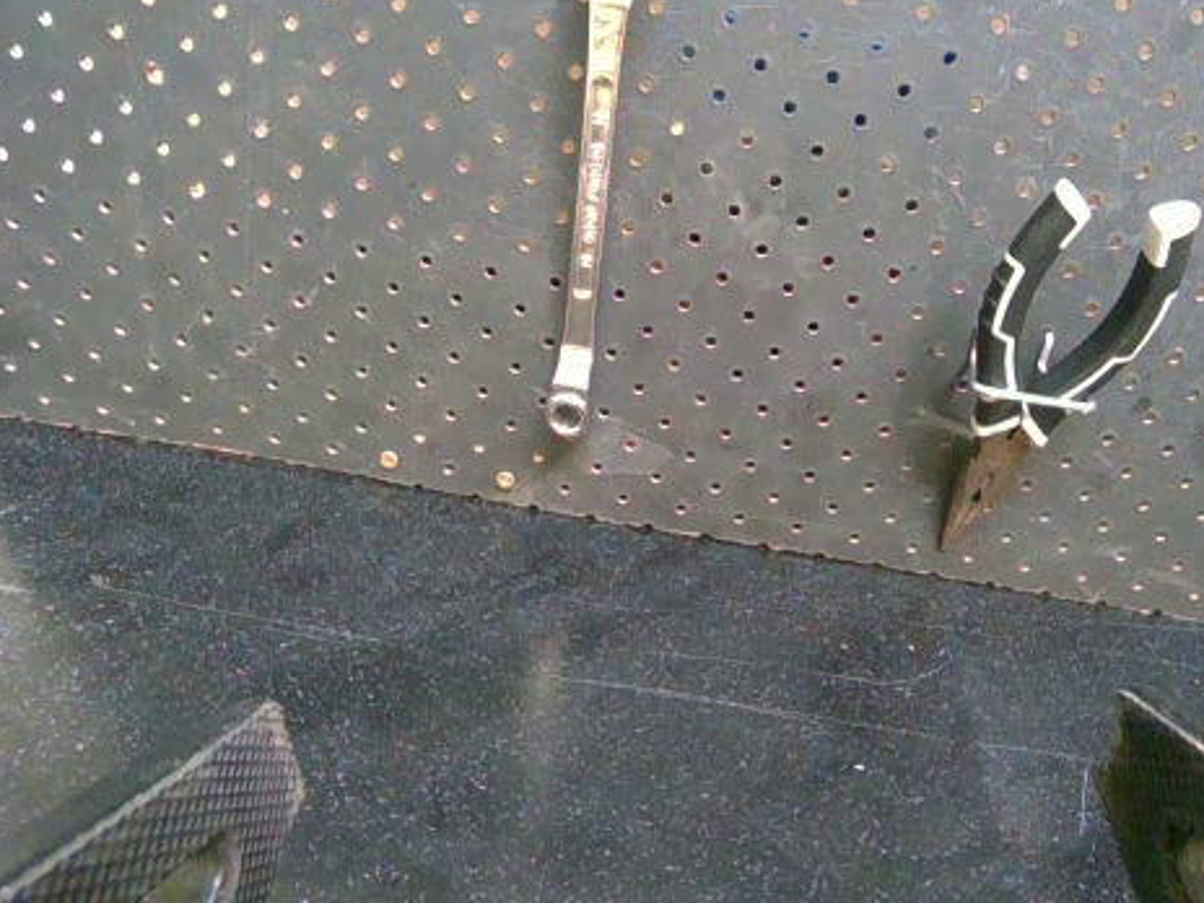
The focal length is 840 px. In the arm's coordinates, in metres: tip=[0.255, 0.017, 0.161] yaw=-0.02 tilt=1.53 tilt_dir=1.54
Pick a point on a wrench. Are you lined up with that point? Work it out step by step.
Wrench: pixel (592, 206)
Where the gripper would land, going straight down: below the image
Gap right in the image ≈ -0.047 m
Gap up in the image ≈ 0.244 m
Image right, in the arm's axes = (cos(yaw), sin(yaw)) = (cos(-0.02), sin(-0.02)) = (1.000, -0.020)
Image up, in the arm's axes = (-sin(yaw), cos(yaw)) = (0.020, 1.000)
Move = gap right * image right + gap up * image up = -0.047 * (1.000, -0.020) + 0.244 * (0.020, 1.000) = (-0.042, 0.245) m
Goal = tip + move = (0.255, 0.017) + (-0.042, 0.245) = (0.213, 0.262) m
Distance to move = sqrt((-0.042)^2 + 0.245^2) = 0.249 m
Lined up (within 0.02 m)? 0.249 >= 0.02, so no
